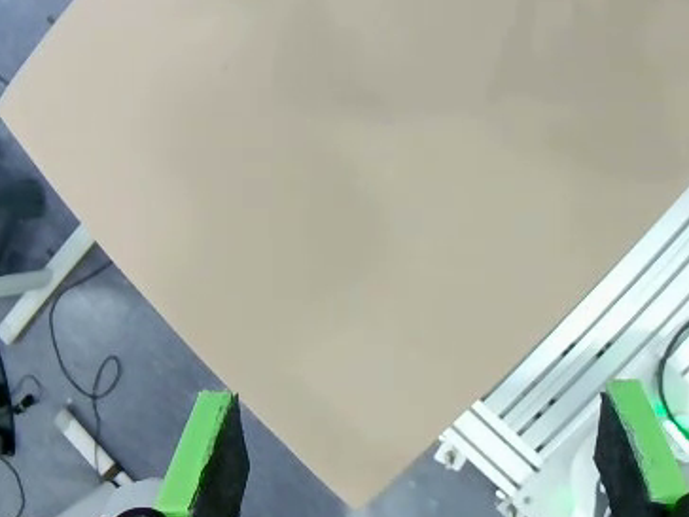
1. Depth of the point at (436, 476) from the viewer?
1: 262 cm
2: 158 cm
2
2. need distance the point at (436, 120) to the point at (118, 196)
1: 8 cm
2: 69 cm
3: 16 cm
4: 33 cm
4
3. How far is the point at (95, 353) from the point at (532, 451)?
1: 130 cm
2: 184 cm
1
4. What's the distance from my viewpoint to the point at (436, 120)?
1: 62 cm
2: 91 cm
1
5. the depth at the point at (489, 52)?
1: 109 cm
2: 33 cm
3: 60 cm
3
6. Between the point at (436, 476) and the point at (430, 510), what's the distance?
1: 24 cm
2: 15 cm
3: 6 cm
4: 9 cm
4
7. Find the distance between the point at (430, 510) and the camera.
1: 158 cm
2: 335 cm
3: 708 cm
1
